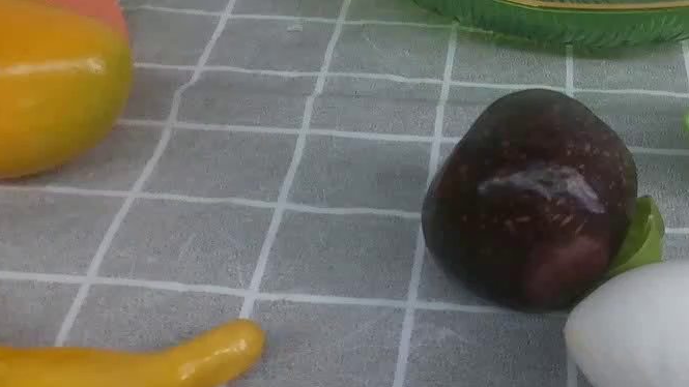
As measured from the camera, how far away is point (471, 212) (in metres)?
0.247

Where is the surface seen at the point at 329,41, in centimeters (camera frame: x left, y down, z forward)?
(0.6, -6.1, 38.6)

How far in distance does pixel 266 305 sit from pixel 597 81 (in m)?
0.159

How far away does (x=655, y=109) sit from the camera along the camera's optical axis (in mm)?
340

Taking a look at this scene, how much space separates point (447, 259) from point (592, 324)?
0.051 m

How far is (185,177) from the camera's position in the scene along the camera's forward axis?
1.079 ft

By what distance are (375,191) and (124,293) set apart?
0.277ft

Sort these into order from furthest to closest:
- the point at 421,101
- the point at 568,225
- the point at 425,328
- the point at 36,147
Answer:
the point at 421,101 → the point at 36,147 → the point at 425,328 → the point at 568,225

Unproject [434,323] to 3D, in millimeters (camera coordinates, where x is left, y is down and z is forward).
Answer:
(-26, 38, 272)

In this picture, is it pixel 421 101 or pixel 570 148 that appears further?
pixel 421 101

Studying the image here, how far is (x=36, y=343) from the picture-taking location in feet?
0.919

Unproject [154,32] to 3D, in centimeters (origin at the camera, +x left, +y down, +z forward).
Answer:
(7.6, -6.5, 39.9)

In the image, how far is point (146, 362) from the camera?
246 mm

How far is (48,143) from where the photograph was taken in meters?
0.310

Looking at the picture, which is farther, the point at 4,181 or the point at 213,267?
the point at 4,181

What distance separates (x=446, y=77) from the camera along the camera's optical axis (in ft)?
1.192

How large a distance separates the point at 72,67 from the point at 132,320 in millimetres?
80

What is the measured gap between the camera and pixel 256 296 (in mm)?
286

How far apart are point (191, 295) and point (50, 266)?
0.150 feet

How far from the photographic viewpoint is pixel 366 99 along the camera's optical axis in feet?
1.165

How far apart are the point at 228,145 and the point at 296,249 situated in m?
0.060

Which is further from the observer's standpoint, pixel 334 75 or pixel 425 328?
pixel 334 75

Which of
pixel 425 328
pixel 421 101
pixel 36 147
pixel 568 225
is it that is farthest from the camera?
pixel 421 101
